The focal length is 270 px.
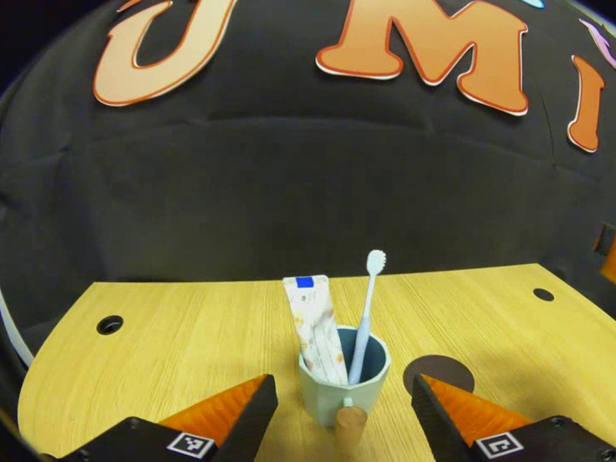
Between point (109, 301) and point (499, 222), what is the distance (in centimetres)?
81.7

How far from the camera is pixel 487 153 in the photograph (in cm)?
37.6

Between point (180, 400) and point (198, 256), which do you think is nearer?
point (180, 400)

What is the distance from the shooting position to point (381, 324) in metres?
0.373

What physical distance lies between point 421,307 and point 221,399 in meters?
0.389

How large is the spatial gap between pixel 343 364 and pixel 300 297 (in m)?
0.078

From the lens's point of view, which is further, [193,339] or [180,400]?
[193,339]

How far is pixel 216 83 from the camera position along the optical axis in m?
0.322

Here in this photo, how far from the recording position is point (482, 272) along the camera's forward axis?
1.663 ft

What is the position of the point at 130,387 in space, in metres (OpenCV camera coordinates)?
(-0.243, 0.216, 0.232)

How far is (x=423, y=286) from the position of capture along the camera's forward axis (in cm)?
46.5

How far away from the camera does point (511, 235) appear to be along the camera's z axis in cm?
47.0

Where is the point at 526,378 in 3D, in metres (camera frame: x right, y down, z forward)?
(0.298, 0.223, 0.220)

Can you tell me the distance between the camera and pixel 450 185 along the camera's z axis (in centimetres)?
41.3

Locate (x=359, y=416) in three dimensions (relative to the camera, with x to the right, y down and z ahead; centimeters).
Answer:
(3.2, 14.4, 13.9)

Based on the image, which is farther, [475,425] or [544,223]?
[544,223]

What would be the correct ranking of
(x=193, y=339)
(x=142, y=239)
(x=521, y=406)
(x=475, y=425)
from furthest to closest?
(x=142, y=239) → (x=193, y=339) → (x=521, y=406) → (x=475, y=425)

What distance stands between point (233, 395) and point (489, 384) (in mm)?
323

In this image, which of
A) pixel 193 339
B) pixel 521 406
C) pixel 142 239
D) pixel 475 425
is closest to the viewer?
pixel 475 425

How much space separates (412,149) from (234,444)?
440 millimetres

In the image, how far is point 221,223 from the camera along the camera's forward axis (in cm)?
43.5

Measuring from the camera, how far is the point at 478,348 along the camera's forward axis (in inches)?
11.66

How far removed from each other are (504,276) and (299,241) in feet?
1.556
